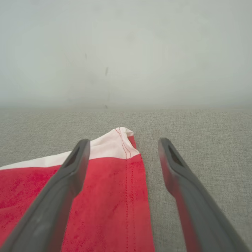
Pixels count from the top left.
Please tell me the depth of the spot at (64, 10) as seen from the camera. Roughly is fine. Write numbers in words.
Twelve inches

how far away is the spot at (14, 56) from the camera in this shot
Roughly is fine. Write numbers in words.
Fifteen inches

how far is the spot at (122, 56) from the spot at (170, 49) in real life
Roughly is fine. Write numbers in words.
Three inches

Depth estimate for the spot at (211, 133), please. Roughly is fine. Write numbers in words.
Seven inches

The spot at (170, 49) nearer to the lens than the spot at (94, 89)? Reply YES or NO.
YES

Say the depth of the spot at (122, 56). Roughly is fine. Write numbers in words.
Thirteen inches

